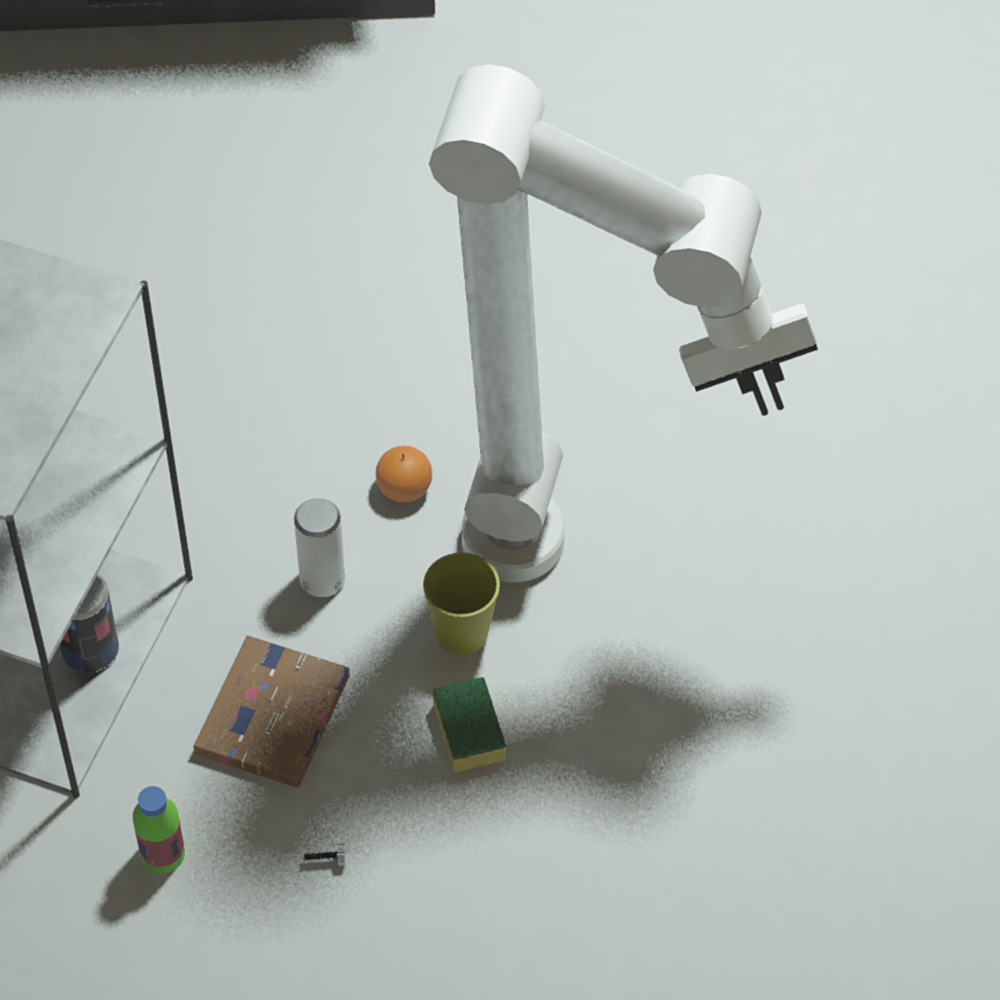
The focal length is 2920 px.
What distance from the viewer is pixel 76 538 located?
121.51 inches

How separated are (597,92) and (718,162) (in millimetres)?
195

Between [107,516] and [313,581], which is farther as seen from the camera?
[313,581]

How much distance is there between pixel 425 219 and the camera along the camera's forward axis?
3.696 m

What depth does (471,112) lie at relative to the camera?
2800mm

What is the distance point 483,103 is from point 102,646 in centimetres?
83.5

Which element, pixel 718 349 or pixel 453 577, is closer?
pixel 718 349

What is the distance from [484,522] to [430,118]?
2.338 ft

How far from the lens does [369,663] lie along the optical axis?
10.910ft

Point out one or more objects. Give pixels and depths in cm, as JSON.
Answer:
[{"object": "bottle", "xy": [158, 831], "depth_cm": 310.0}, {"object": "sponge", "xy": [469, 724], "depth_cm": 324.0}]

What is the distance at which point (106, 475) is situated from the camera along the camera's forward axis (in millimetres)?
3132

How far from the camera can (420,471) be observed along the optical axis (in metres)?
3.410

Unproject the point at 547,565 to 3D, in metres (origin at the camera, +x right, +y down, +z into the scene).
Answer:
(0.055, 0.076, 3.381)

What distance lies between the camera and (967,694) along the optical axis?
3305 mm

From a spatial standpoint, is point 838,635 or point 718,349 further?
point 838,635

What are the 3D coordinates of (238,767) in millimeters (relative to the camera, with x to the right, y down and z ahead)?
(-291, 297, 3244)

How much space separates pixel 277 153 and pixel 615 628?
2.729 ft

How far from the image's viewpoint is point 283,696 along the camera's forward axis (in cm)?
327.7
